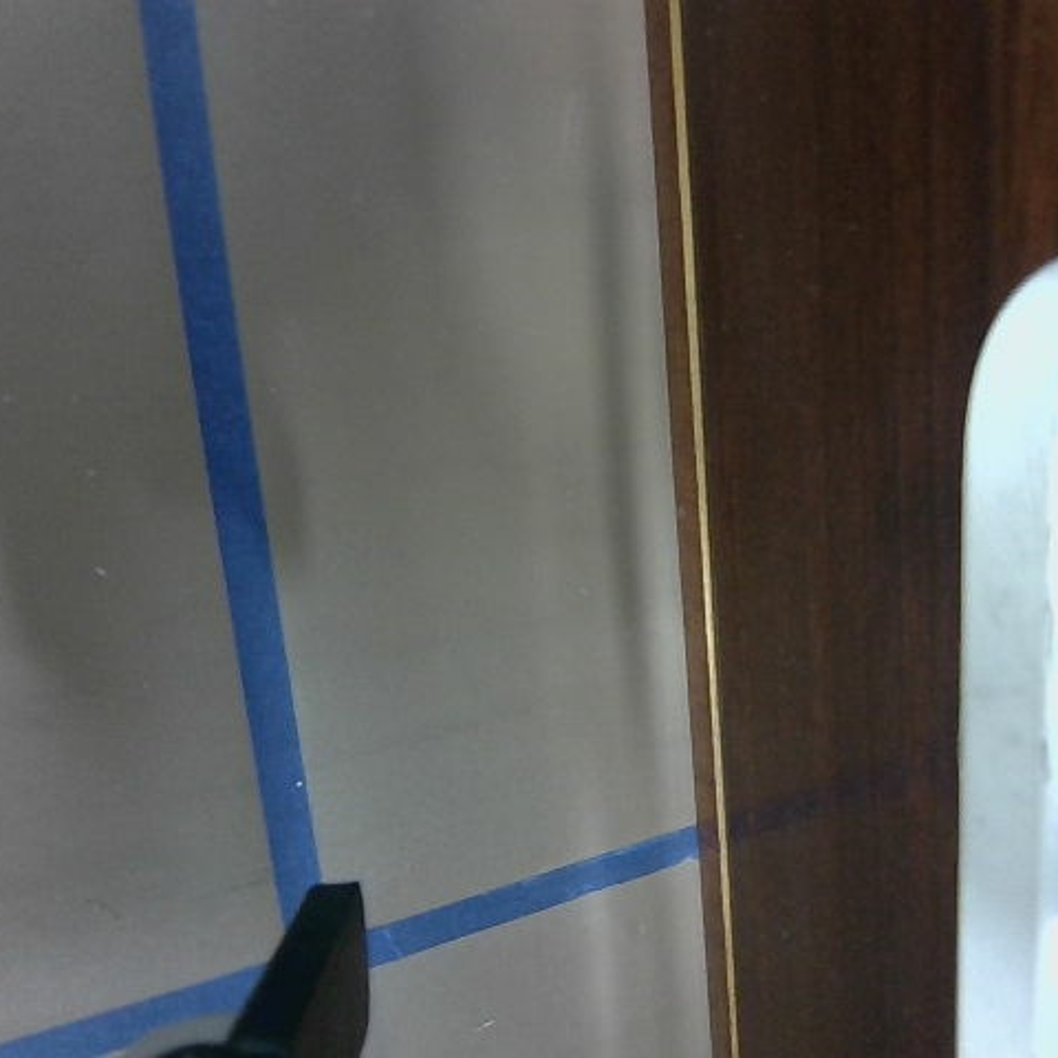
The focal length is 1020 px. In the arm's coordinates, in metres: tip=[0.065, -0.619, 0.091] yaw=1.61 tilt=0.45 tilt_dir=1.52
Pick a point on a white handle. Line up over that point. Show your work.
White handle: pixel (1028, 662)
Going straight down, the gripper lands at: (475, 723)
Gap right in the image ≈ 0.023 m
Gap up in the image ≈ 0.046 m
Image right, in the arm's axes = (cos(yaw), sin(yaw)) = (cos(1.61), sin(1.61)) = (-0.039, 0.999)
Image up, in the arm's axes = (-sin(yaw), cos(yaw)) = (-0.999, -0.039)
Move = gap right * image right + gap up * image up = 0.023 * (-0.039, 0.999) + 0.046 * (-0.999, -0.039) = (-0.047, 0.021) m
Goal = tip + move = (0.065, -0.619) + (-0.047, 0.021) = (0.018, -0.598) m
Distance to move = sqrt((-0.047)^2 + 0.021^2) = 0.051 m
Already lined up (within 0.02 m)? 0.051 >= 0.02, so no
